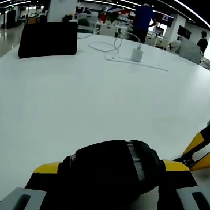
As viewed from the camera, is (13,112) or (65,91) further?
(65,91)

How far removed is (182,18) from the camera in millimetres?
4169

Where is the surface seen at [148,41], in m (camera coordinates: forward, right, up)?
(3.143, 1.266, 1.890)

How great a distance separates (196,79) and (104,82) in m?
0.596

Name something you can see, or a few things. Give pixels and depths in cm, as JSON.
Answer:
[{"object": "tape measure", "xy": [108, 178], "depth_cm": 5.8}]

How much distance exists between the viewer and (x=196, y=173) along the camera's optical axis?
138mm

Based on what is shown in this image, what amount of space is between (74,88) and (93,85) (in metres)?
0.046

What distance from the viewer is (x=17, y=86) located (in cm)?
22.9

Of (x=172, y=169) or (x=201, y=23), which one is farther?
(x=201, y=23)

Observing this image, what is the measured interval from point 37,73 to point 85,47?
31.7cm

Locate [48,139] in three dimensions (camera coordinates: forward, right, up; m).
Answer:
(0.157, -0.081, -0.049)

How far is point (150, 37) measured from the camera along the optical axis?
308.6cm

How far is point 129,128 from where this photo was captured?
0.200m

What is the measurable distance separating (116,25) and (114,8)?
9.742 ft

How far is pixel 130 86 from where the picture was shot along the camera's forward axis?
1.021ft

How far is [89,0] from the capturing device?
4487 mm

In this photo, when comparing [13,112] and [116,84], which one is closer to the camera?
[13,112]

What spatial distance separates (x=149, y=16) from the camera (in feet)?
7.729
